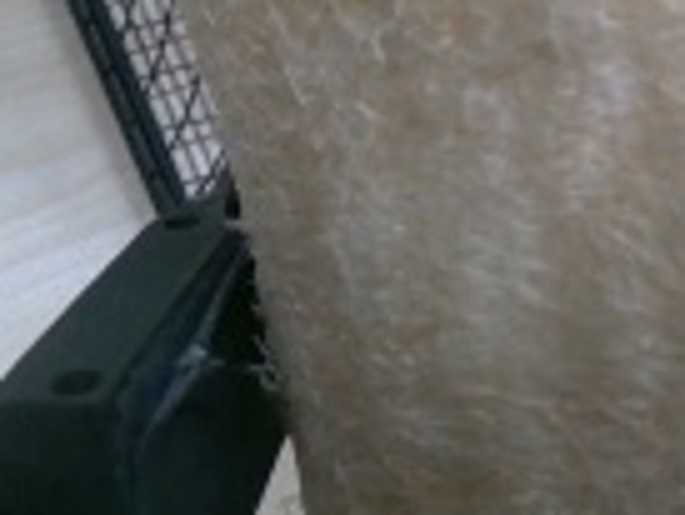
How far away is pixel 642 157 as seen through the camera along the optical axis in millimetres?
60

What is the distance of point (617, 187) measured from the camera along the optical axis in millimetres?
61

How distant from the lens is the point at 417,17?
6.2cm

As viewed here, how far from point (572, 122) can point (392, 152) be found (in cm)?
1.1

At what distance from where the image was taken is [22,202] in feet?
0.821

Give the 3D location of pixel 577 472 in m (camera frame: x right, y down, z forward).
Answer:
(0.015, 0.014, 0.068)

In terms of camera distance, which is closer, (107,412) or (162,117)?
(107,412)

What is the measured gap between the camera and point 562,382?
0.066 meters

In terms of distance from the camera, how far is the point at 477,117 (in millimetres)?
63

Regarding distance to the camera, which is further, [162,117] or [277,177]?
[162,117]

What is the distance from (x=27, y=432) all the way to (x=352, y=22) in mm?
32

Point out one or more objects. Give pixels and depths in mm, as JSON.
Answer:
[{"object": "loofah sponge", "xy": [622, 192], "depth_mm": 61}]

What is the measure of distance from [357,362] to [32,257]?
7.35 inches

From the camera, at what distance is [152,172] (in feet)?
0.836

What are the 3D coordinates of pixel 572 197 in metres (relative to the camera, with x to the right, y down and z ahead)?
(0.013, -0.004, 0.062)

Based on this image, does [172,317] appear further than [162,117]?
No

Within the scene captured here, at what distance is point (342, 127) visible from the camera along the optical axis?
68 millimetres
